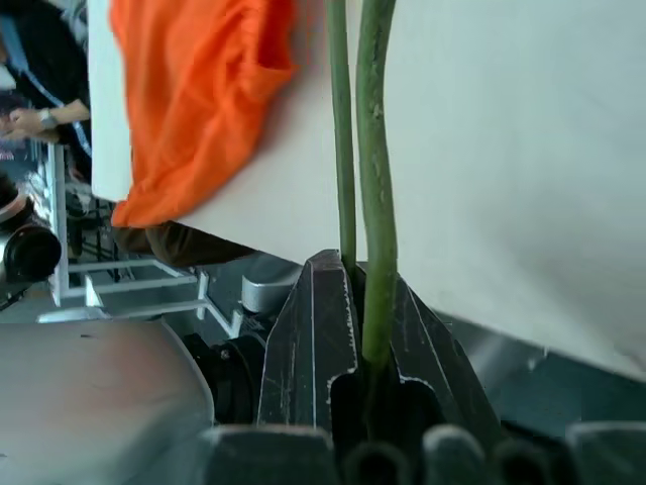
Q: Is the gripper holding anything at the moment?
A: Yes, it has long green stem-like pieces between its dark jaws.
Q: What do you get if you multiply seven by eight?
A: Fifty-six
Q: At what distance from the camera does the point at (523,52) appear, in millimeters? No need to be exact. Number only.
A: 121
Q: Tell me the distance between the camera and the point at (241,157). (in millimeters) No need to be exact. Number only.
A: 251
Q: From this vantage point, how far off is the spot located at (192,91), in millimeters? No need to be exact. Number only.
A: 266
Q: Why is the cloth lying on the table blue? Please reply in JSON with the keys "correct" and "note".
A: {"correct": false, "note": "The cloth on the table is orange, not blue."}
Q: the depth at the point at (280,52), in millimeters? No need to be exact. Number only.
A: 200
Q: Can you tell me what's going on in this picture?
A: A dark gripper holds long green stem-like pieces beside a white table with a piece of bright cloth on it, while parts of people and other equipment are visible in the background.
